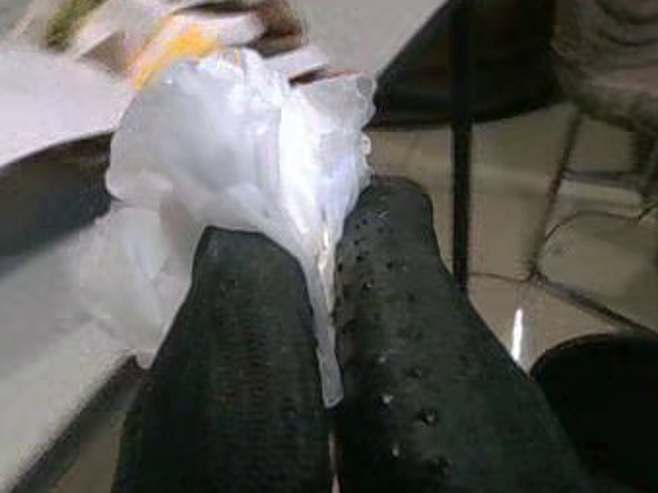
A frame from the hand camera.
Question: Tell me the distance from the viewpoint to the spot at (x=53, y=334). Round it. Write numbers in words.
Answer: Thirteen inches.

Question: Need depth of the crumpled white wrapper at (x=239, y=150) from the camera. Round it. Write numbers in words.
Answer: Four inches.

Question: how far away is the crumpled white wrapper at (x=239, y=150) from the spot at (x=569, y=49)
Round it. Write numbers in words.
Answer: Forty-eight inches.

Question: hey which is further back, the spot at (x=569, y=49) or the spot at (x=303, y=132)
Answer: The spot at (x=569, y=49).

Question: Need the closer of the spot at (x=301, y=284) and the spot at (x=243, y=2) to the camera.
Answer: The spot at (x=301, y=284).

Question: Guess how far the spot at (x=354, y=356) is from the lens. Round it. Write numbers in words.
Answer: Three inches.

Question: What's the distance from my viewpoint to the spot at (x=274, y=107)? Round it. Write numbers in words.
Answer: Four inches.

